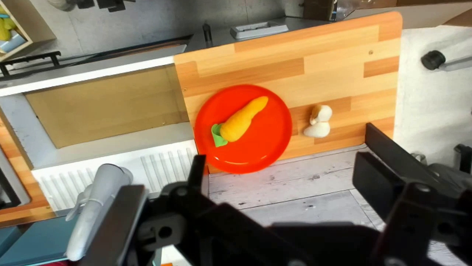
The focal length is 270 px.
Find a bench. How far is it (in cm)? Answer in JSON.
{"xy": [339, 74], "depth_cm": 51.8}
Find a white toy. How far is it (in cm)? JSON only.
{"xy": [319, 129], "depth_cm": 54.1}
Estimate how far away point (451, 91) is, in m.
1.172
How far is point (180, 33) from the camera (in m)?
1.008
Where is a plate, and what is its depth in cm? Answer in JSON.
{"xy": [265, 144], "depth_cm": 55.4}
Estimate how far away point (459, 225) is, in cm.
11.2
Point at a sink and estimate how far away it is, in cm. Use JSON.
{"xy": [129, 143], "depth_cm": 58.8}
